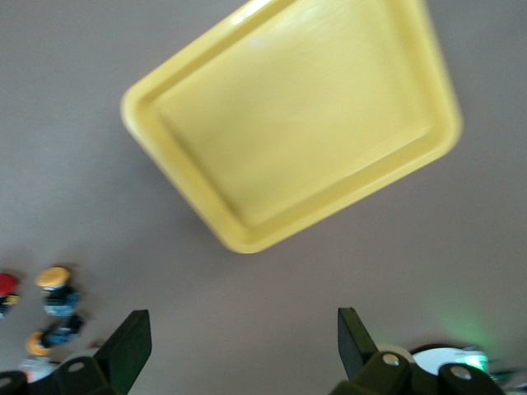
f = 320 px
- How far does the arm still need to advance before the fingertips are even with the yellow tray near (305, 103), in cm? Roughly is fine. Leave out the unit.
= 24
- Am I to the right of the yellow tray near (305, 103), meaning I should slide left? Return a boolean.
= False
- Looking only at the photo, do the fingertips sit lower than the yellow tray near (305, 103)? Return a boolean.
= True
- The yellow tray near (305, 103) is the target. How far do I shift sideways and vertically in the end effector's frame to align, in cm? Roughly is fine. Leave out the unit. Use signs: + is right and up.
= [6, 15]
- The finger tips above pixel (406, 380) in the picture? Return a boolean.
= True
